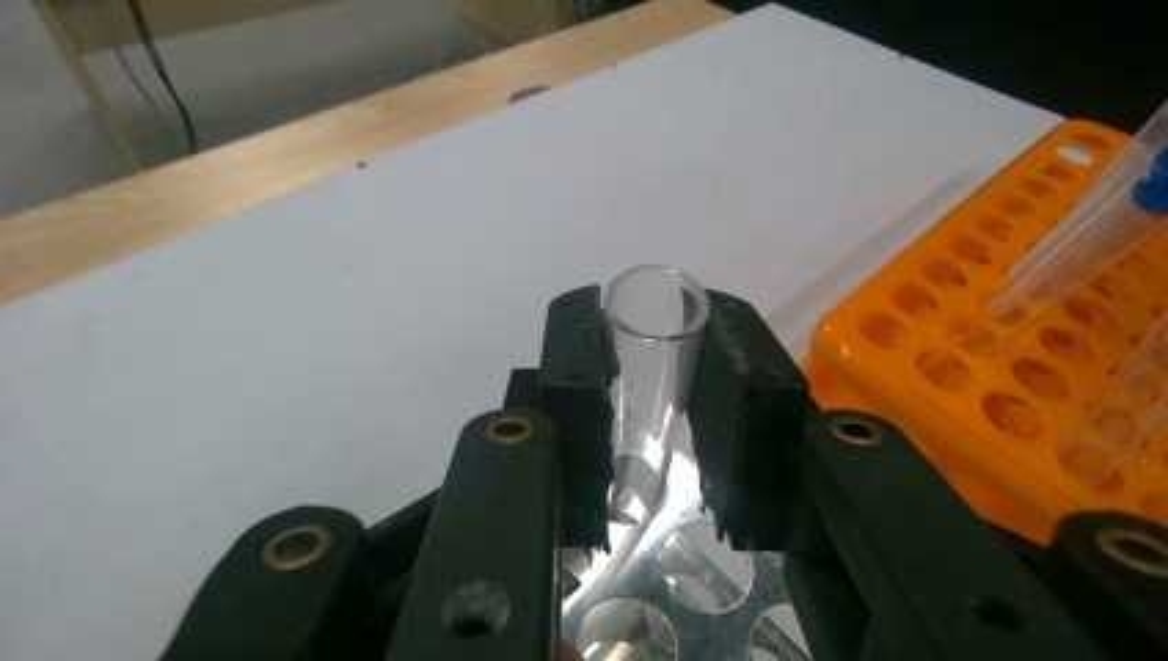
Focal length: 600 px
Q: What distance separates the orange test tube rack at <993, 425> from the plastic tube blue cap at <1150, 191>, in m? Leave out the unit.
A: 0.073
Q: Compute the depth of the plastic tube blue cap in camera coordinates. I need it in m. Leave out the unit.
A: 0.152
